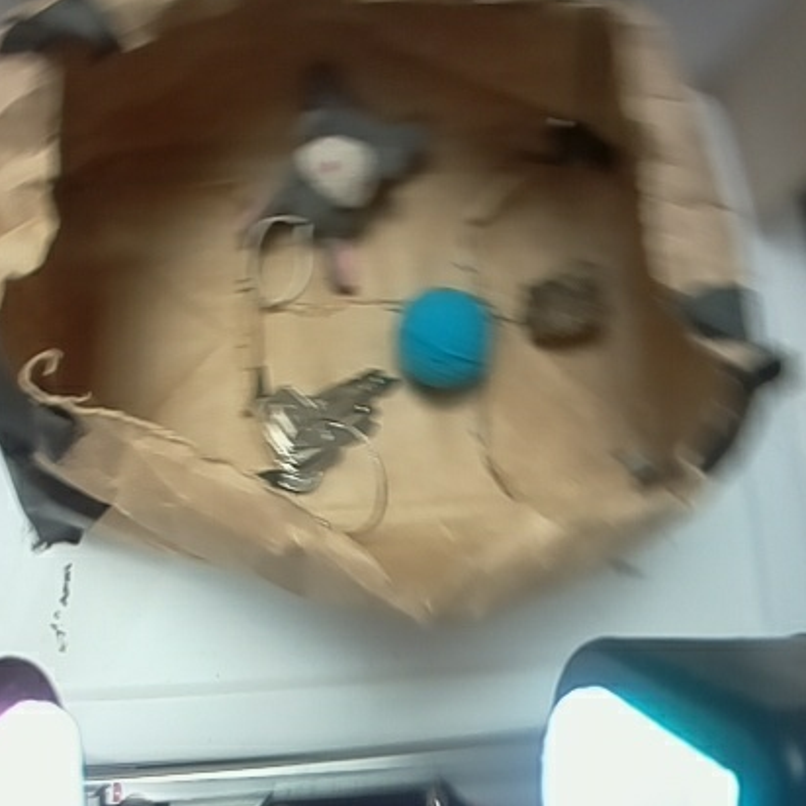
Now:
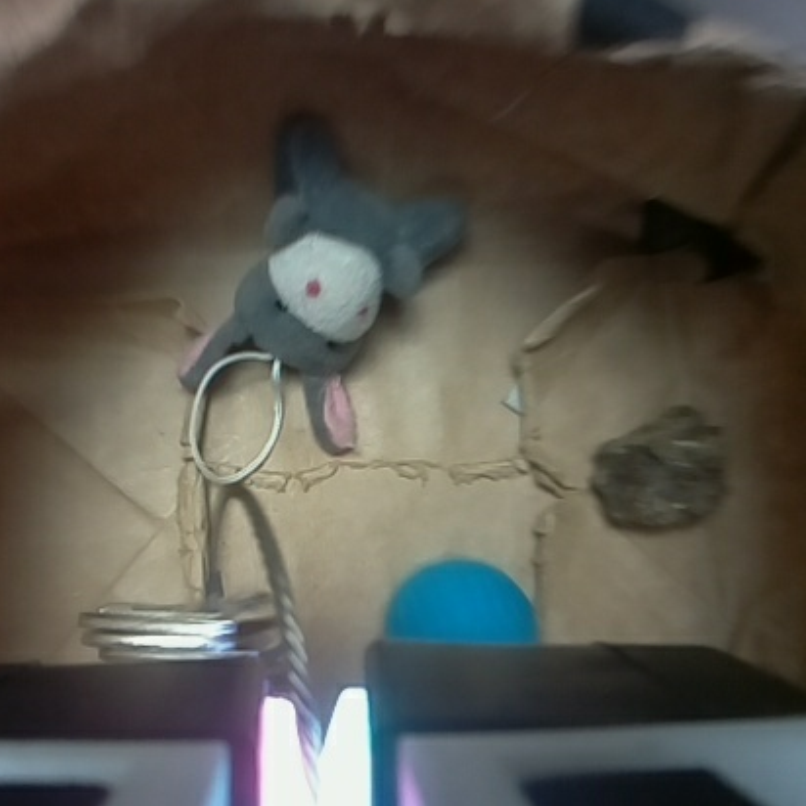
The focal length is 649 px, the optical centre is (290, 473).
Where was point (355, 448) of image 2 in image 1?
[358, 291]
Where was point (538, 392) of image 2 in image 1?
[482, 254]
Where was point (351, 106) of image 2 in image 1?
[354, 60]
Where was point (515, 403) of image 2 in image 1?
[466, 262]
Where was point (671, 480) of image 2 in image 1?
[568, 300]
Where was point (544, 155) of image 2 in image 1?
[480, 94]
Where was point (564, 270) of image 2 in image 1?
[499, 177]
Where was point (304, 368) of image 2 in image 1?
[324, 230]
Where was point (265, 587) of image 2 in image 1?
[297, 376]
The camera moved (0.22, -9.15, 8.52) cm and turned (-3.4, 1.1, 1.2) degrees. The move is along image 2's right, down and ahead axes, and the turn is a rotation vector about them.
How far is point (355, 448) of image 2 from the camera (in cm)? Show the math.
Match in image 1: (358, 291)
Lens distortion: small
Corrected for the turn = (358, 291) rotated by (3.4, -1.1, -1.2) degrees = (342, 248)
Parallax in y = 248 - 448 = -200 px
Pixels from centre = 248 - 473 = -225 px
Depth = (focal length × move down - pixels from centre × move ahead) / parallax = (649 × (-9.15) - (-225) × 8.52) / (-200) = (-5938.35 - (-1917)) / (-200) = -4021.35 / (-200) = 20.1 cm
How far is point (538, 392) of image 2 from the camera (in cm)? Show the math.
Match in image 1: (482, 254)
Lens distortion: small
Corrected for the turn = (482, 254) rotated by (3.4, -1.1, -1.2) degrees = (468, 208)
Parallax in y = 208 - 392 = -184 px
Pixels from centre = 208 - 473 = -265 px
Depth = (focal length × move down - pixels from centre × move ahead) / parallax = (649 × (-9.15) - (-265) × 8.52) / (-184) = (-5938.35 - (-2257.8)) / (-184) = -3680.55 / (-184) = 20.0 cm
